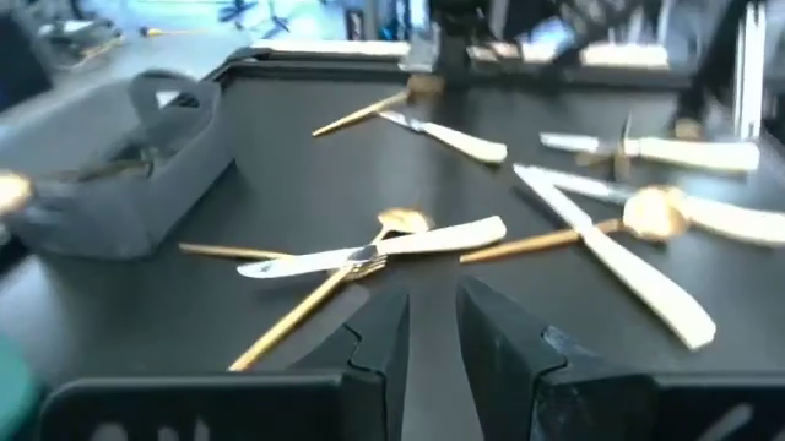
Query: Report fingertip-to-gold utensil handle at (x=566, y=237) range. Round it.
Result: 27 cm
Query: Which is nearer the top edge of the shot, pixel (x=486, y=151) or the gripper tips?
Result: pixel (x=486, y=151)
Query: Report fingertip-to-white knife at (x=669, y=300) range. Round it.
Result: 26 cm
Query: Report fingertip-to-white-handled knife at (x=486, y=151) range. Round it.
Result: 37 cm
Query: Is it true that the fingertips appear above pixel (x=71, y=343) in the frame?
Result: yes
